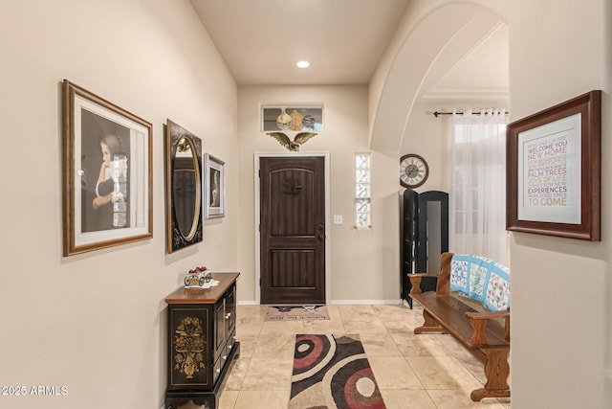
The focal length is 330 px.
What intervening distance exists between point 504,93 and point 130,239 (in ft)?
17.2

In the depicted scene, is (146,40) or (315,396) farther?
(315,396)

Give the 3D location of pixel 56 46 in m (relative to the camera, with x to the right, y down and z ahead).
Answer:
(-0.95, -0.60, 1.25)

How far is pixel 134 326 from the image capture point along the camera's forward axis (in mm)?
1775

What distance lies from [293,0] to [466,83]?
3033mm

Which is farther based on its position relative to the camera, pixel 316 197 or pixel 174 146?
pixel 316 197

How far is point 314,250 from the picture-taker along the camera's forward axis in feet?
15.2

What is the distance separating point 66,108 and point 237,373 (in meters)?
2.36

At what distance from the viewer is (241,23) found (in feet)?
9.95

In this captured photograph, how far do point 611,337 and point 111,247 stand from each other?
1919mm

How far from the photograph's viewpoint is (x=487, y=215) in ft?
16.4

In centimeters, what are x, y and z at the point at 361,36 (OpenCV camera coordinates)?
(57, -170, 331)

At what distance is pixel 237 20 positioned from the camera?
2984 millimetres

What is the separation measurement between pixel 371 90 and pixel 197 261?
315cm

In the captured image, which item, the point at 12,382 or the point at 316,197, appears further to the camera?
the point at 316,197

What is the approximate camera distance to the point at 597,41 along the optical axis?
0.97m

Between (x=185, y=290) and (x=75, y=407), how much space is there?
999 millimetres

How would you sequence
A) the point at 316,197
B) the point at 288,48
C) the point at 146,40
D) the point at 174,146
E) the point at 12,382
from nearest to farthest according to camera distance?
the point at 12,382 → the point at 146,40 → the point at 174,146 → the point at 288,48 → the point at 316,197

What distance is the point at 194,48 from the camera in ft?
9.17

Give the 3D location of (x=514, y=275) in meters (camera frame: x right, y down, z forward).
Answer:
(0.90, 0.30, 1.41)

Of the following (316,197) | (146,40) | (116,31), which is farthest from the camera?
(316,197)

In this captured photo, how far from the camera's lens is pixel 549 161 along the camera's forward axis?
1.17 meters

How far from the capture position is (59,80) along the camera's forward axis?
1.26 metres
